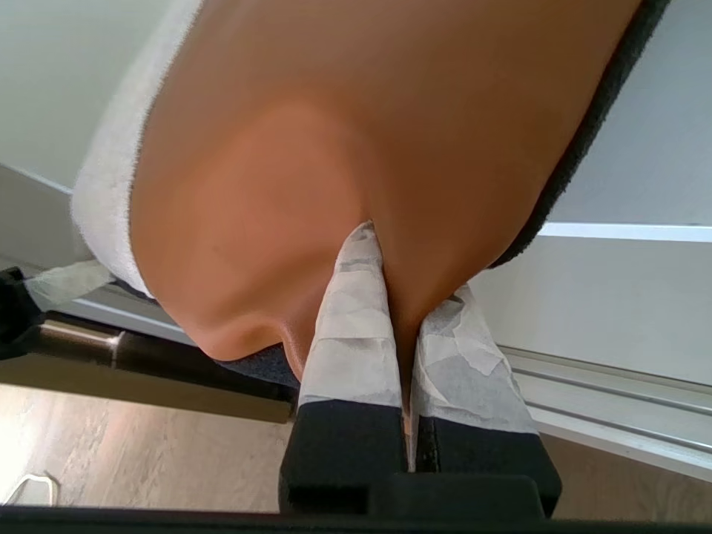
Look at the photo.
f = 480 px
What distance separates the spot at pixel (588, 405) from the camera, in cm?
62.8 cm

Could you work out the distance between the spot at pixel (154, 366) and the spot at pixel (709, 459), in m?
0.770 m

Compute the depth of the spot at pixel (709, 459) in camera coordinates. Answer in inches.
21.3 in

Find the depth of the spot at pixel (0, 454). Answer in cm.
196.6 cm

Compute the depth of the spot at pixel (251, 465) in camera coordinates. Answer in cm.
100.9 cm

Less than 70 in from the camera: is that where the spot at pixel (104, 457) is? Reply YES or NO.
YES

